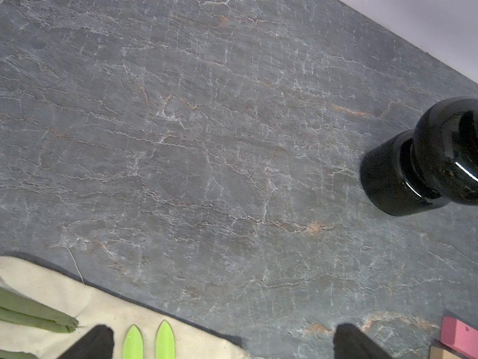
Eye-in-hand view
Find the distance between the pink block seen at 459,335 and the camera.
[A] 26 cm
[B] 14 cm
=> A
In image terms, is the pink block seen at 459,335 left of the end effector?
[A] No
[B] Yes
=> A
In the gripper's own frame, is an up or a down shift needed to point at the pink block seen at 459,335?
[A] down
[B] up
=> A
